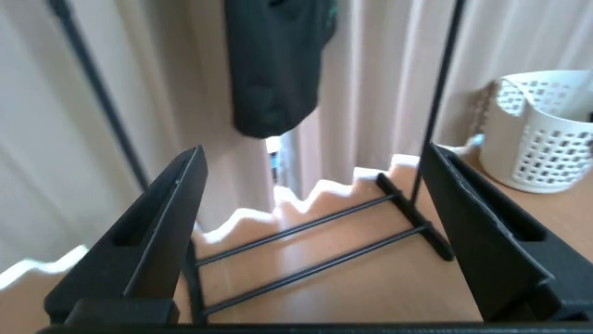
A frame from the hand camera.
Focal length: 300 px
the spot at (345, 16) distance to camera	0.783 metres
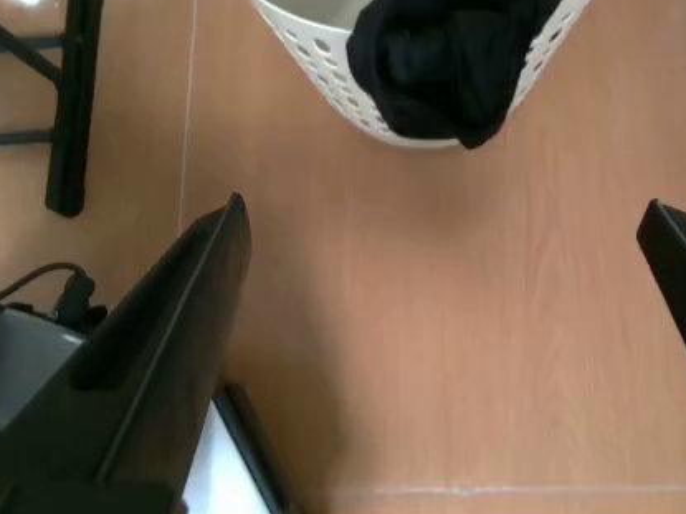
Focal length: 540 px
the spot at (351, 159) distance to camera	0.778 metres
